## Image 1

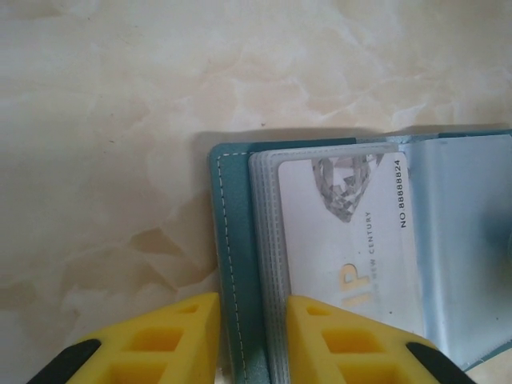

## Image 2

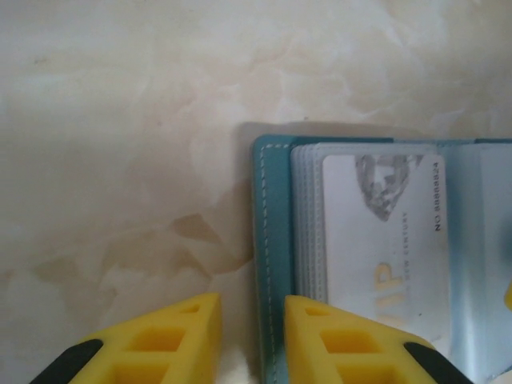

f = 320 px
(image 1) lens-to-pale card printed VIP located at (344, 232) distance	10.4cm.
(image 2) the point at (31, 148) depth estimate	7.9cm.
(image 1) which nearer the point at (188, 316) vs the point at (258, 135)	The point at (188, 316).
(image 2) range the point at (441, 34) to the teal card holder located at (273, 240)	11.5cm.
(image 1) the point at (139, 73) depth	9.3cm.
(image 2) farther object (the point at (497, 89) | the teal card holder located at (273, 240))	The point at (497, 89).
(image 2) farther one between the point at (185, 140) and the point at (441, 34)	The point at (441, 34).
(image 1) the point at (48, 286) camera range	8.4cm.
